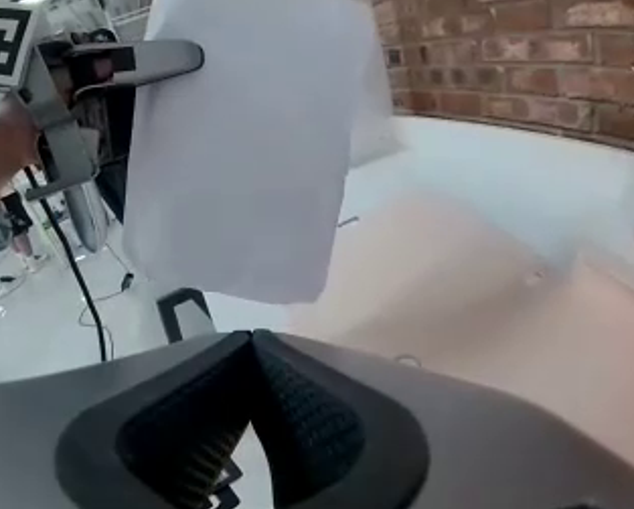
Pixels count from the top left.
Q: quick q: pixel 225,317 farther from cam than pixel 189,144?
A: yes
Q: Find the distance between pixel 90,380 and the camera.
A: The camera is 7 centimetres from pixel 90,380.
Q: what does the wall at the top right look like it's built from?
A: Reddish-brown brick
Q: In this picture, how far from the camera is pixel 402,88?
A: Depth: 75 centimetres.
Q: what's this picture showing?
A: A wrist-camera view of a second gripper holding up a white sheet of what looks like paper, with a brick wall behind.
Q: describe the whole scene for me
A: A gripper at the upper left holds up a blank white sheet in front of the camera, while the camera's own dark, ridged jaws sit at the bottom of the frame. Behind the sheet is a pale surface with blurry peach-coloured material on the right, and a brick wall runs along the top right. Cables and a bright floor are visible on the left.
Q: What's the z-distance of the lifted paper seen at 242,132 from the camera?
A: Around 23 centimetres.
